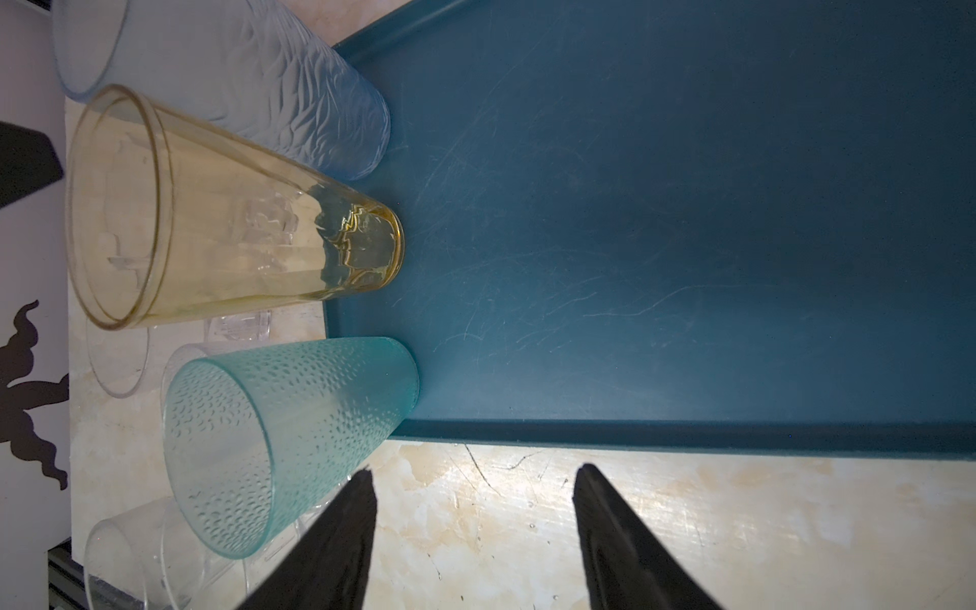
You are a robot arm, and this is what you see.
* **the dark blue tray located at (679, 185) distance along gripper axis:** 12.1 centimeters
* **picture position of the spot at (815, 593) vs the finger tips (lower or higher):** lower
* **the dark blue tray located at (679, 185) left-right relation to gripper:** right
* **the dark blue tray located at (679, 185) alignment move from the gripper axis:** 10.4 centimeters to the right, 5.6 centimeters up
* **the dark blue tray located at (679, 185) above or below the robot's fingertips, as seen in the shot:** above
